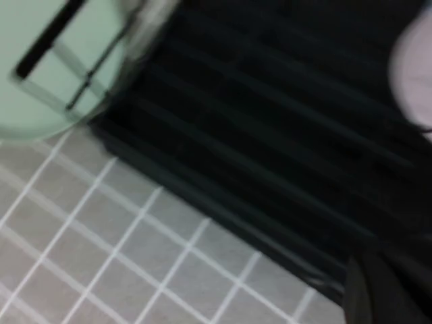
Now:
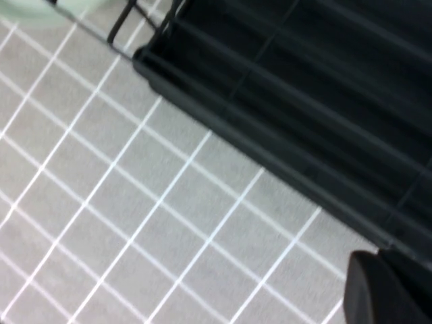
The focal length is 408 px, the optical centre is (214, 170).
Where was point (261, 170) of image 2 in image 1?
[208, 220]
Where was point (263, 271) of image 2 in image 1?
[212, 313]
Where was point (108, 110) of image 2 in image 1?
[65, 169]
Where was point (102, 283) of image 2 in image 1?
out of view
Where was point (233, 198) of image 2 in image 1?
[182, 246]
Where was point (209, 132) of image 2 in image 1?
[160, 187]
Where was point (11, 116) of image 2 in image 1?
out of view
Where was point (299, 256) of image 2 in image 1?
[243, 298]
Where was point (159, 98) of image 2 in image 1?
[114, 159]
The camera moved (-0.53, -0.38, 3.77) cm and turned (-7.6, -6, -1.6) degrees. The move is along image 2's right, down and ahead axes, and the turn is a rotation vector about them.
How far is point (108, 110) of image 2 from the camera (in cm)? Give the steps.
Same point in image 1: (65, 169)
Lens distortion: small
Corrected for the turn = (65, 169) rotated by (7.6, 6, 1.6) degrees = (112, 112)
Shift in x = 112 - 108 = 4 px, too small to triangulate
Depth by eye ~ 32.9 cm
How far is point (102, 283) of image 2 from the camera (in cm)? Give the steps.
Same point in image 1: out of view, so can't triangulate
Depth by eye ~ 32.6 cm
